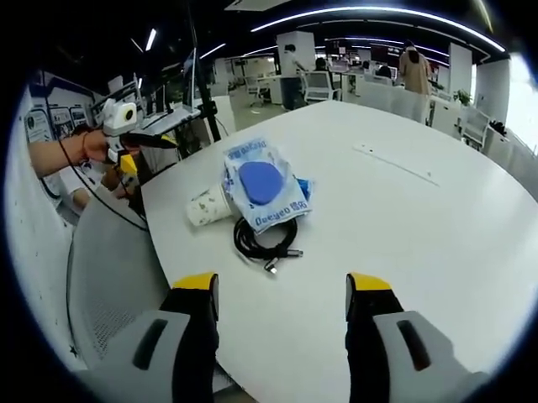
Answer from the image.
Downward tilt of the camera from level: 42°
